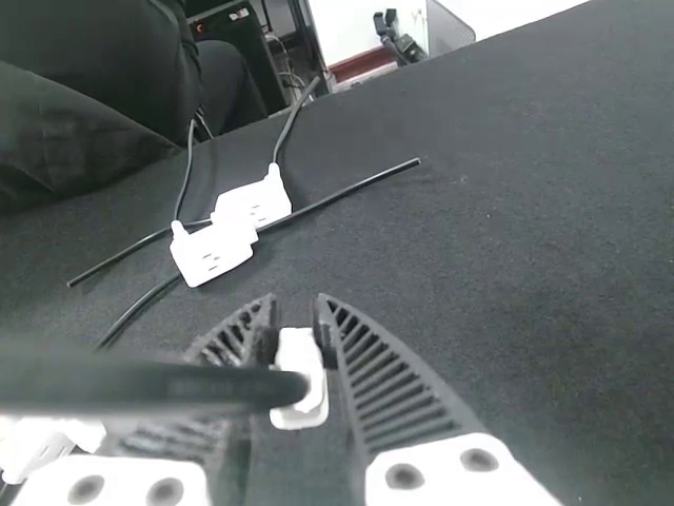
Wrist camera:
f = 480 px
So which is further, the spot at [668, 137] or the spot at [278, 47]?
The spot at [278, 47].
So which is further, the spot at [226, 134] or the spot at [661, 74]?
The spot at [226, 134].
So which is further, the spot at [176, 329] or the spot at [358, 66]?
The spot at [358, 66].
